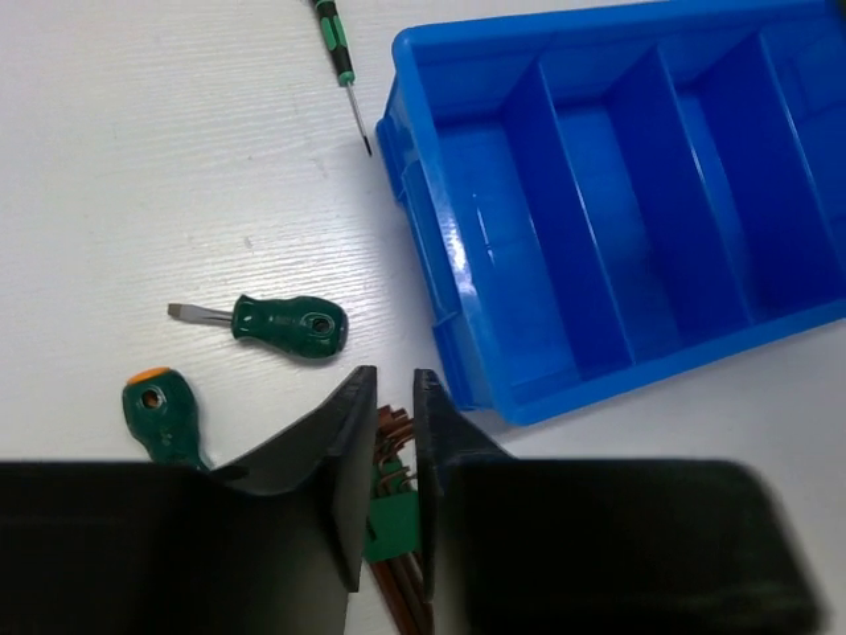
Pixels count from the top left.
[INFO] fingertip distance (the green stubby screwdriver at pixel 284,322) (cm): 14
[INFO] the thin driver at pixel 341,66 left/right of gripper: left
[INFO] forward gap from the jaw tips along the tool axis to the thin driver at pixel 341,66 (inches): 10
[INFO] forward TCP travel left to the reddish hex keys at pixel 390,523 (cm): 1
